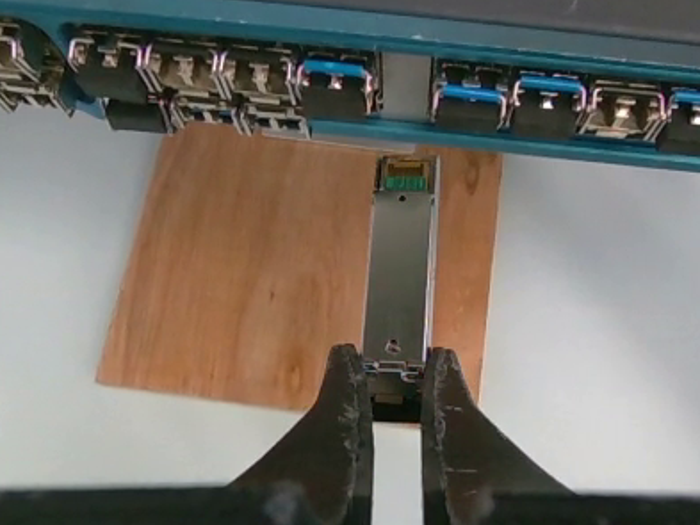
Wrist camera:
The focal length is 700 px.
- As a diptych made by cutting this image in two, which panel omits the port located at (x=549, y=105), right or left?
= left
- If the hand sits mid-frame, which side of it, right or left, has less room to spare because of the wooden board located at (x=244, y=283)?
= left
